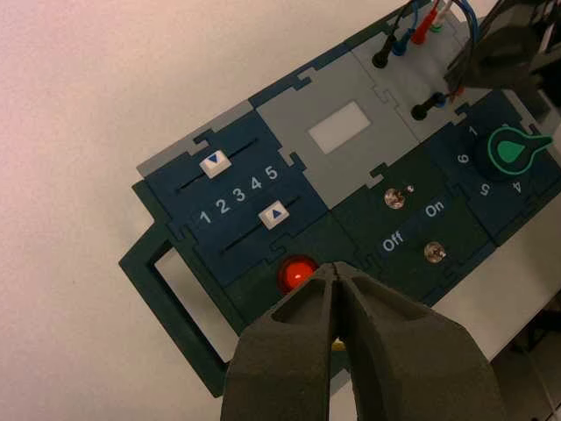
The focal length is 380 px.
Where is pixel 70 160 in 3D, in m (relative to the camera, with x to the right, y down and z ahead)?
(-0.194, -0.047, 0.368)

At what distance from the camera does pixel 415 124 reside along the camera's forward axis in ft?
1.036

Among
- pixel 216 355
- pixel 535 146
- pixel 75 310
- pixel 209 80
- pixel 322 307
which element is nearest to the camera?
pixel 322 307

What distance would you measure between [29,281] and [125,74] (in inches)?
8.35

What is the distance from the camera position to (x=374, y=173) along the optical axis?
1.000 feet

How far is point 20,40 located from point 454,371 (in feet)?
1.517

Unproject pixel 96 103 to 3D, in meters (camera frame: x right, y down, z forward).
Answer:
(-0.175, -0.103, 0.379)

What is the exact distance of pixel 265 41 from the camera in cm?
40.8

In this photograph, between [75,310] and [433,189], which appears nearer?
[433,189]

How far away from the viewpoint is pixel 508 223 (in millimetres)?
309

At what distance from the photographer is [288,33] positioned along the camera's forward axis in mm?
413

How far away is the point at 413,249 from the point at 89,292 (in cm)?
28.4

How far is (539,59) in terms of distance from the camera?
0.184 metres

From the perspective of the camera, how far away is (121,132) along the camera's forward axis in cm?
37.7

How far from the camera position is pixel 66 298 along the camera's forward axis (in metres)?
0.348

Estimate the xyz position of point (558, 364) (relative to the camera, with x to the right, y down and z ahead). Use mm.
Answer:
(394, 219, 502)

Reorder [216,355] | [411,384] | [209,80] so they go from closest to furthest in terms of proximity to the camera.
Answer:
1. [411,384]
2. [216,355]
3. [209,80]

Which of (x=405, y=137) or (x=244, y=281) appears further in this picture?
(x=405, y=137)

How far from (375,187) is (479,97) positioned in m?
0.133

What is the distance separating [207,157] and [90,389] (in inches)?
9.14

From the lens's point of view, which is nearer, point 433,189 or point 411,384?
point 411,384

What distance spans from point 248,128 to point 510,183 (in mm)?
229

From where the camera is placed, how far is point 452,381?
67 millimetres
